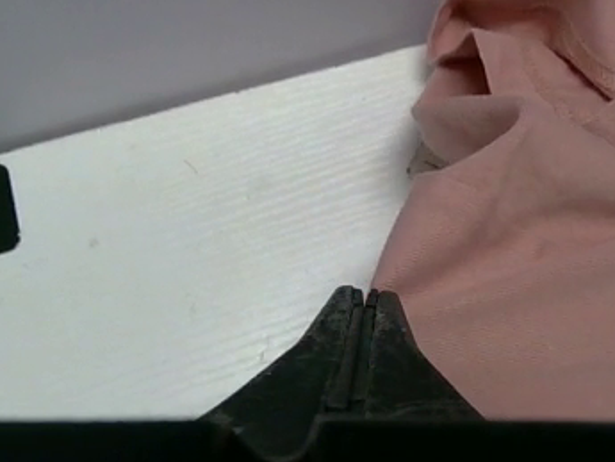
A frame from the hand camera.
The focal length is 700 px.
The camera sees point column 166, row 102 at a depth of 27.7 cm.
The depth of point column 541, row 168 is 21.4 cm.
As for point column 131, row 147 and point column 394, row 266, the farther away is point column 131, row 147.
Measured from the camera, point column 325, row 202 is 25.9 cm away.
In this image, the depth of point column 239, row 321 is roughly 24.9 cm.
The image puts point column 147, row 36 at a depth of 24.4 cm.
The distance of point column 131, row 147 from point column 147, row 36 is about 4.5 cm.
